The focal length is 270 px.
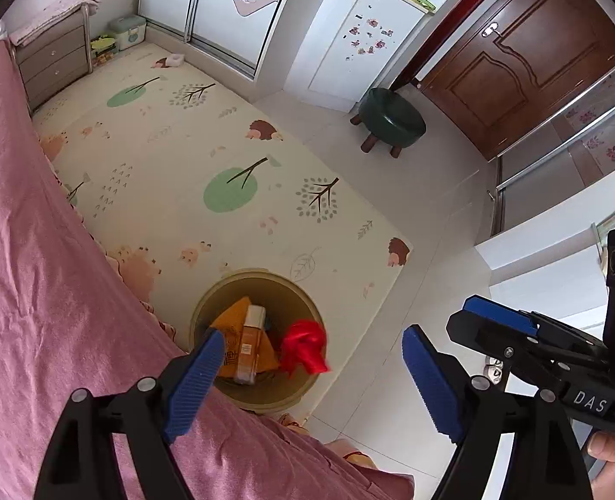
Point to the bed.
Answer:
(33, 300)

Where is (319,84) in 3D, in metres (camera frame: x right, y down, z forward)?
(0.055, -0.800, 1.101)

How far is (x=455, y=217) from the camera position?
1.343 meters

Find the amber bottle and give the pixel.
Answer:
[250,343]

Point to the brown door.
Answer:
(528, 63)

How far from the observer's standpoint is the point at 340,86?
1.110 meters

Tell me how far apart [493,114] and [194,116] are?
219.5 cm

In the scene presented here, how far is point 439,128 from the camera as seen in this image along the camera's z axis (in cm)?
170.1

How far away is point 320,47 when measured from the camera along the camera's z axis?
0.911 metres

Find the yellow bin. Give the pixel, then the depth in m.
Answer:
(209,300), 0.497 m

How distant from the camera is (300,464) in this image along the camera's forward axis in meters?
0.253

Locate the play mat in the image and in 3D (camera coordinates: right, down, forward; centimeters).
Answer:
(175,154), at (-48.8, -35.7, 84.9)

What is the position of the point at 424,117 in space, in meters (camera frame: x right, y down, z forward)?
(0.874, -1.005, 1.676)

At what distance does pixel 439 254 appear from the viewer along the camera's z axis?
117.6 cm

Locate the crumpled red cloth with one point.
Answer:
(306, 348)

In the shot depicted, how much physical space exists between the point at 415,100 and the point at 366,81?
0.962m

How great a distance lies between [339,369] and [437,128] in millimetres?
1809

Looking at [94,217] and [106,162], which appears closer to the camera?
[94,217]

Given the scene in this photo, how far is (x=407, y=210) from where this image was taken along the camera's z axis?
1.192 m

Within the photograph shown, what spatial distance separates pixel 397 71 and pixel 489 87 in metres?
1.016

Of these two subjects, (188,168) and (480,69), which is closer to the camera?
(188,168)

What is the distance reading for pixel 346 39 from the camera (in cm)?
84.9

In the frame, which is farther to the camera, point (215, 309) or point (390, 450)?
point (390, 450)
